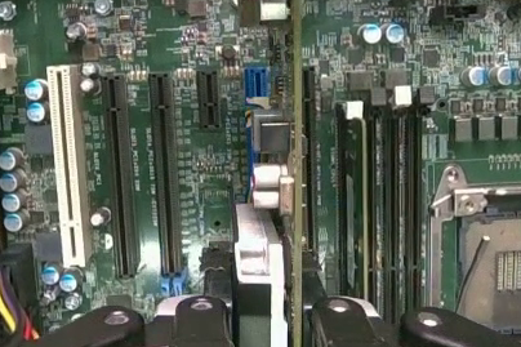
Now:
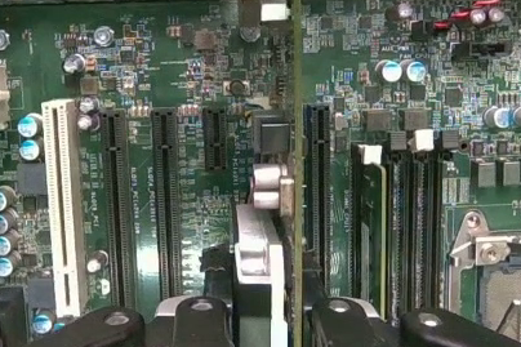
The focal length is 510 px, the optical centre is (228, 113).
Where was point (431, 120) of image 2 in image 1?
[410, 80]
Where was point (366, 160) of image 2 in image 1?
[349, 115]
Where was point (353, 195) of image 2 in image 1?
[339, 151]
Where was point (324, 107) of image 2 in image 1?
[310, 68]
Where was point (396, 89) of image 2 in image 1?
[377, 51]
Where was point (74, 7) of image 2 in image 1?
out of view
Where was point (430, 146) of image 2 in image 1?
[408, 102]
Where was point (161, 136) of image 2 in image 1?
[158, 97]
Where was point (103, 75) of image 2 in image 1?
[104, 42]
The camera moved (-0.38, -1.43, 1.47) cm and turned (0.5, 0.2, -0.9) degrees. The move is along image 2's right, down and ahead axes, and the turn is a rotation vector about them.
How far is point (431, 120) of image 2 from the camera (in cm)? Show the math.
Match in image 1: (410, 80)
Lens distortion: small
With the camera's turn undone = (410, 80) rotated by (-0.5, -0.2, 0.9) degrees = (408, 87)
Parallax in y = 87 − 120 = -33 px
Pixels from centre = 87 − 113 = -26 px
Depth = (focal length × move down − pixels from centre × move ahead) ÷ parallax = (510 × (-1.43) − (-26) × 1.47) ÷ (-33) = (-729.3 − (-38.22)) ÷ (-33) = -691.08 ÷ (-33) = 20.9 cm
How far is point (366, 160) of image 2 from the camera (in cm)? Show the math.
Match in image 1: (349, 115)
Lens distortion: small
With the camera's turn undone = (349, 115) rotated by (-0.5, -0.2, 0.9) degrees = (347, 121)
Parallax in y = 121 − 160 = -39 px
Pixels from centre = 121 − 113 = 8 px
Depth = (focal length × move down − pixels from centre × move ahead) ÷ parallax = (510 × (-1.43) − 8 × 1.47) ÷ (-39) = (-729.3 − 11.76) ÷ (-39) = -741.06 ÷ (-39) = 19.0 cm
